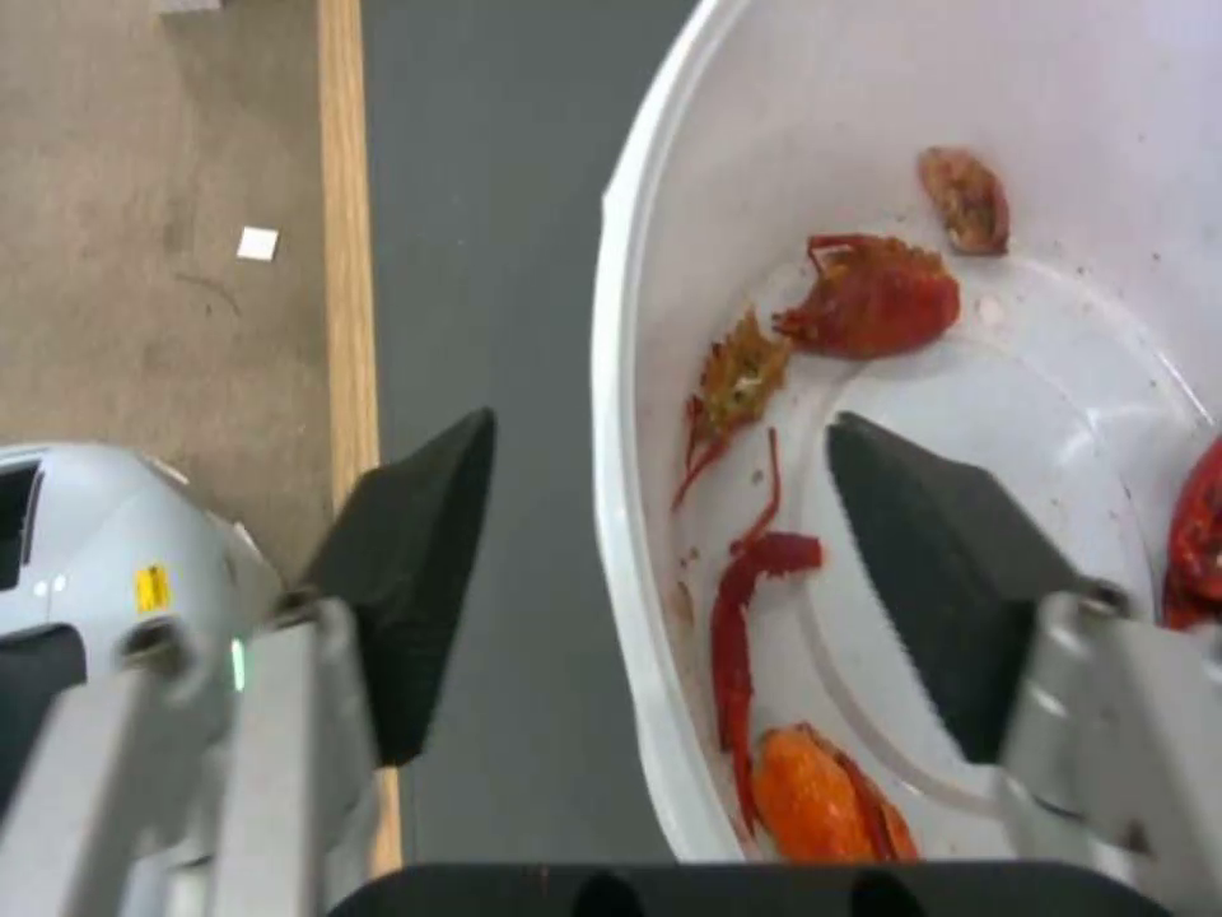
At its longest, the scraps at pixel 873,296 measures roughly 5 centimetres.
